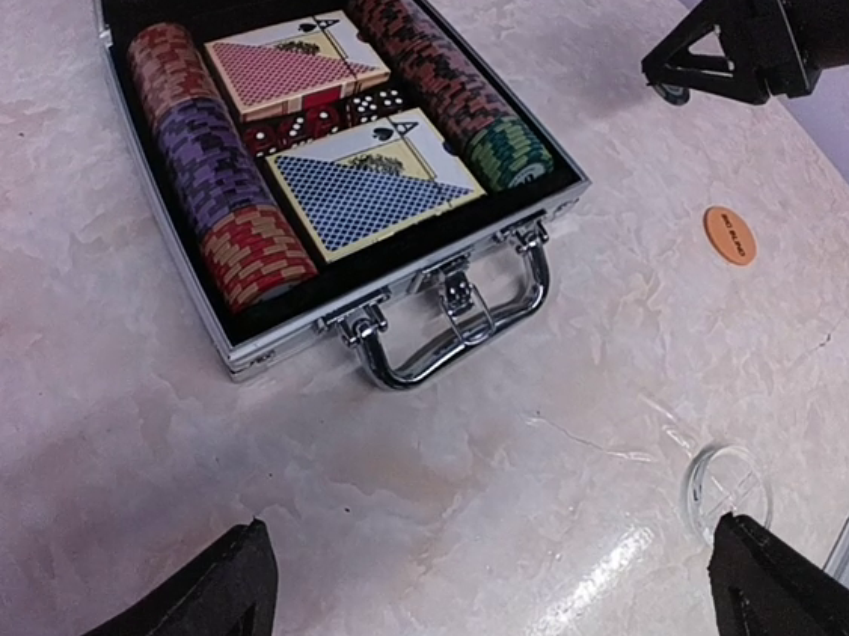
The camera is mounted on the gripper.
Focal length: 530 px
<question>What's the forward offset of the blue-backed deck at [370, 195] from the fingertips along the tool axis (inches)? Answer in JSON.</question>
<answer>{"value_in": 6.8}</answer>
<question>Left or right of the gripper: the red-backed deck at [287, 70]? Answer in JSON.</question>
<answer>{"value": "left"}</answer>
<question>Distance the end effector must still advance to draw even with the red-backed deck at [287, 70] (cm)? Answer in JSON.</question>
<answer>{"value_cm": 22.2}</answer>
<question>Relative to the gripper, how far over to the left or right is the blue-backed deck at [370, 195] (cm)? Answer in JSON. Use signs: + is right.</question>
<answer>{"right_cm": -5.3}</answer>
